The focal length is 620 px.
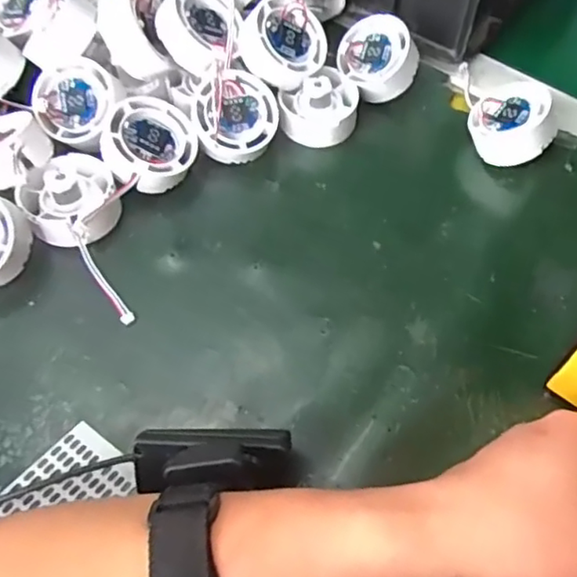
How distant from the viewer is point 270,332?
35.3 cm

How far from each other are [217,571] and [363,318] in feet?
0.566

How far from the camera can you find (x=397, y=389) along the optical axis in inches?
12.83

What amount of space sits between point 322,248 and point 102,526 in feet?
0.687

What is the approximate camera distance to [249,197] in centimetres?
40.9

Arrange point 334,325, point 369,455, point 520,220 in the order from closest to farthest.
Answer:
point 369,455 < point 334,325 < point 520,220

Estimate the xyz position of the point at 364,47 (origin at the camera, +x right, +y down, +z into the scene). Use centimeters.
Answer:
(5.4, -17.1, 43.7)

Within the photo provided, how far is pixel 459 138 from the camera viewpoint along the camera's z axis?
17.06 inches

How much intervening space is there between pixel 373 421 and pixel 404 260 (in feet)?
0.364

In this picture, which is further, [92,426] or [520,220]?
[520,220]

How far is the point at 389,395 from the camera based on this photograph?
0.324 m

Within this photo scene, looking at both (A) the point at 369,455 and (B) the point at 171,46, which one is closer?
(A) the point at 369,455

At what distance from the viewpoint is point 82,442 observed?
324mm

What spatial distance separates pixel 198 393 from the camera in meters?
0.336

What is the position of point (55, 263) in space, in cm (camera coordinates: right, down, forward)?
(-13.9, -1.4, 38.6)

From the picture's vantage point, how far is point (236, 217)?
0.400 metres

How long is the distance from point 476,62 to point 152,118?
0.814ft

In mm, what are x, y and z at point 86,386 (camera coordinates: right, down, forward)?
(-107, 53, 341)

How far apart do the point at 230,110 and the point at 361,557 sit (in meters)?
0.287

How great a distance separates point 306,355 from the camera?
0.343 meters

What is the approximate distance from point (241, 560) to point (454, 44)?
39.0 cm

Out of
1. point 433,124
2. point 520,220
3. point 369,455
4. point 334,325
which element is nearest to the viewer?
point 369,455
